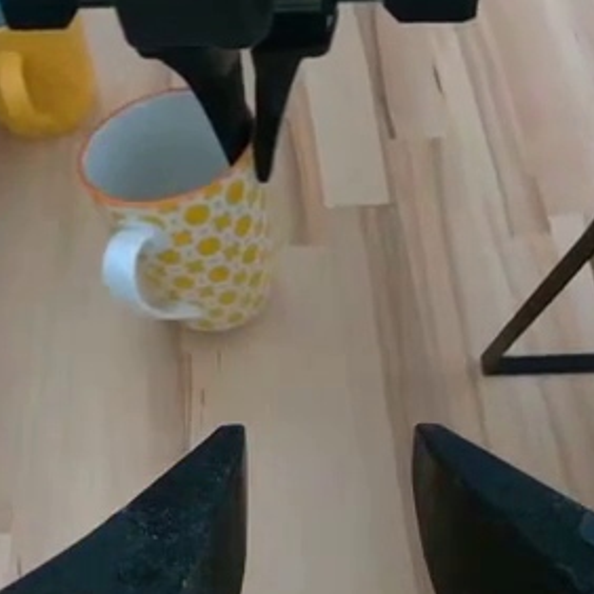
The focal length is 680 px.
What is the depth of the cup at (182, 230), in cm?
34.9
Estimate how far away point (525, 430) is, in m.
0.373
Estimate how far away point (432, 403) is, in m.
0.379
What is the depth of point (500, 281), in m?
0.411
